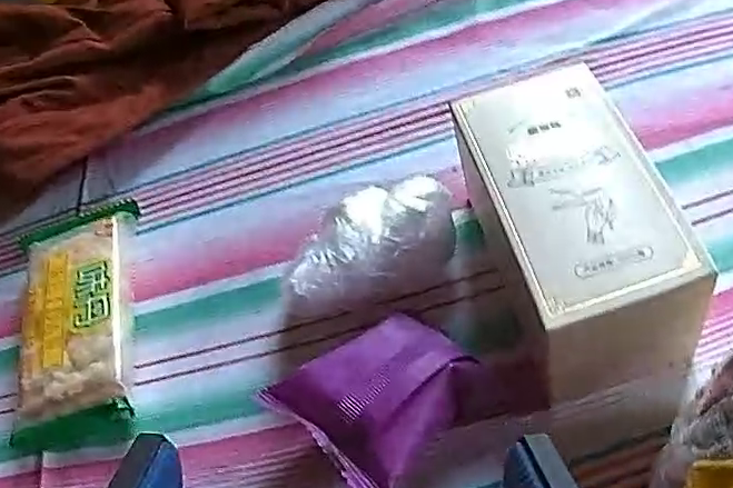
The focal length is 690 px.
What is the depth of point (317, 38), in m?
0.343
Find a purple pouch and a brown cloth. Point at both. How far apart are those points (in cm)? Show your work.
Purple pouch: at (377, 398), depth ≈ 19.1 cm
Brown cloth: at (25, 87), depth ≈ 32.9 cm
Gap in the image plane ≈ 22.2 cm
Depth gap = 32.9 - 19.1 = 13.8 cm
Total distance = √(gap in the image plane² + depth gap²) = √(22.2² + 13.8²) = 26.1 cm
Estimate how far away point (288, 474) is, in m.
0.216
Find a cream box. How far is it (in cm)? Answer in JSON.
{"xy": [606, 267], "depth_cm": 17.4}
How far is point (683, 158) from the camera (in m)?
0.246
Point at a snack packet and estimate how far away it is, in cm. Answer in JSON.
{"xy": [75, 382], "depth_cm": 23.8}
